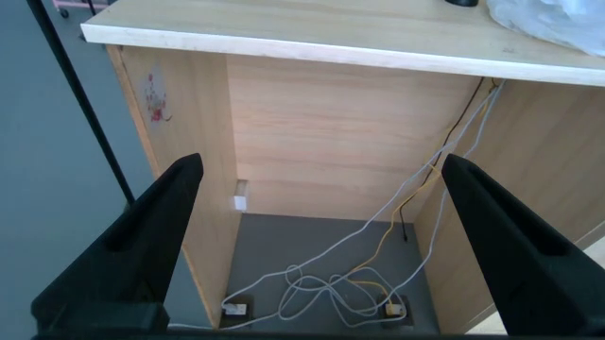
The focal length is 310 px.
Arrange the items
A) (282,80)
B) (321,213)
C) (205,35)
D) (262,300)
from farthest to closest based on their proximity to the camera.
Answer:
(321,213), (262,300), (282,80), (205,35)

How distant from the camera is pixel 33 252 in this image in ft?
3.347

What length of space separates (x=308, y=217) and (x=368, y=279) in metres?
0.310

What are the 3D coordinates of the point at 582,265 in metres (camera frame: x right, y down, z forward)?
(0.072, 0.022, 0.079)

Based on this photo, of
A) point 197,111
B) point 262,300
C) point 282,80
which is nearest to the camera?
point 197,111

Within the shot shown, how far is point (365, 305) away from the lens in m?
1.029

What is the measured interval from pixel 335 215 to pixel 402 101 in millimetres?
539

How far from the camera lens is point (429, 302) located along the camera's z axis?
1.056 m

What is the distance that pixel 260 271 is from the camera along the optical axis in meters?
1.069

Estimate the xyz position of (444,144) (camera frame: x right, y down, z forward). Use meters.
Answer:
(0.440, -0.101, 0.942)

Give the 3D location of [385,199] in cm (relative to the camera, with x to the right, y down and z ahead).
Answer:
(31.2, 8.0, 114.6)

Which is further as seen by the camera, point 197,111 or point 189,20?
point 197,111

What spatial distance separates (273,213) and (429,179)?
57.1 centimetres

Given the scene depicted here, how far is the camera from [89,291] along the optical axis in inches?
2.71

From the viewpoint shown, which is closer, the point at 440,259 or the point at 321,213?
the point at 440,259

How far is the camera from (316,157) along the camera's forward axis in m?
0.970

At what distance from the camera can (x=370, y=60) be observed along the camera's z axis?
1.049 feet

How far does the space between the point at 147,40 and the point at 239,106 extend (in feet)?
1.704

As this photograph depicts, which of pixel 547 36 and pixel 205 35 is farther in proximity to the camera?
pixel 547 36

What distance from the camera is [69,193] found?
3.776 feet

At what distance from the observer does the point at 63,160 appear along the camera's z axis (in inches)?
48.30

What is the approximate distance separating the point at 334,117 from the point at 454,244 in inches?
21.05

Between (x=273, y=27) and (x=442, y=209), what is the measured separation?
34.57 inches
